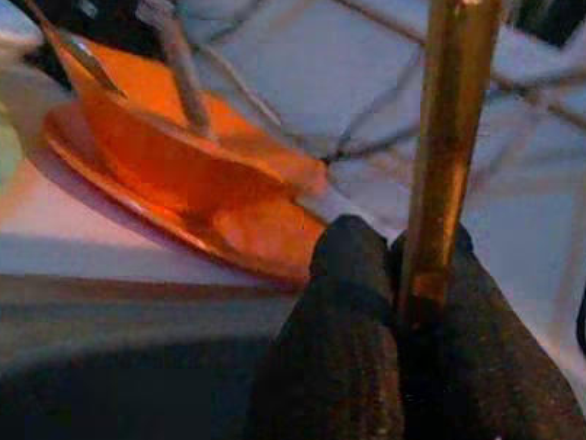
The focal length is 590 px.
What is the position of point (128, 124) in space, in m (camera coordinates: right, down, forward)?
(-0.085, -0.050, 0.312)

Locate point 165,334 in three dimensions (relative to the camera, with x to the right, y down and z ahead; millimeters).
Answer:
(-53, 48, 255)

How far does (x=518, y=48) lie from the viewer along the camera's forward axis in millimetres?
450

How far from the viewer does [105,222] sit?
31.1 cm

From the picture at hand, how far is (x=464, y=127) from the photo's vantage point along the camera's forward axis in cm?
5.9

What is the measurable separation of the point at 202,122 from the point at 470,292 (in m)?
0.237

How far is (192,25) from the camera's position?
69.5 cm

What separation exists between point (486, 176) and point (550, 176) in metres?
0.051

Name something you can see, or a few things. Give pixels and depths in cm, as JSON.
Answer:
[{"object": "gold utensil handle", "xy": [460, 31], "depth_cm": 5.6}]

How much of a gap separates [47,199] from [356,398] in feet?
0.889

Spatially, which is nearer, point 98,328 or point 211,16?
point 98,328

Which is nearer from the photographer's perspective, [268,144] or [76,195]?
[76,195]

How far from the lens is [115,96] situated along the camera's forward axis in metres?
0.309

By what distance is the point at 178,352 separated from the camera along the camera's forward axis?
260 millimetres

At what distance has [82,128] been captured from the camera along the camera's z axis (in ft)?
1.240

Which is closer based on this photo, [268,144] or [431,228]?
[431,228]

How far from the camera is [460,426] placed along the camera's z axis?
0.060 metres

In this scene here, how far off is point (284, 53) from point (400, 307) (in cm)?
56.9
